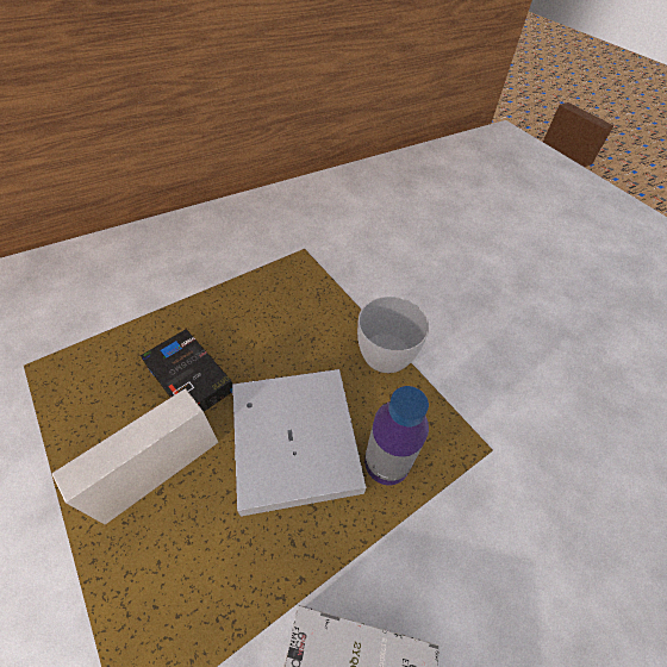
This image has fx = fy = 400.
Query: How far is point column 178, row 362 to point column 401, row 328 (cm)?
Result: 27 cm
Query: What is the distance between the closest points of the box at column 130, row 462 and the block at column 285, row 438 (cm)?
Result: 2 cm
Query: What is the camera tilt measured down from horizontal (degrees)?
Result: 52 degrees
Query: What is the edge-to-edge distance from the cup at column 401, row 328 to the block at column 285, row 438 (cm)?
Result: 3 cm
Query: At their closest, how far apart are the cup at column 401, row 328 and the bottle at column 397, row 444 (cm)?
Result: 8 cm
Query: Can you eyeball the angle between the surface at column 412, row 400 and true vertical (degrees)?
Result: 90 degrees
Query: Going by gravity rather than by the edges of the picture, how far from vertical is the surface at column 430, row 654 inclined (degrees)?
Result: 90 degrees
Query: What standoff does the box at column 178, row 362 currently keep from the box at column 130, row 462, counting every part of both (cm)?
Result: 1 cm
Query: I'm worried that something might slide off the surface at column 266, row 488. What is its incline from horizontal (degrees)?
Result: 0 degrees
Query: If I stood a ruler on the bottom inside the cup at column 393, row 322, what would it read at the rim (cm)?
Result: 6 cm
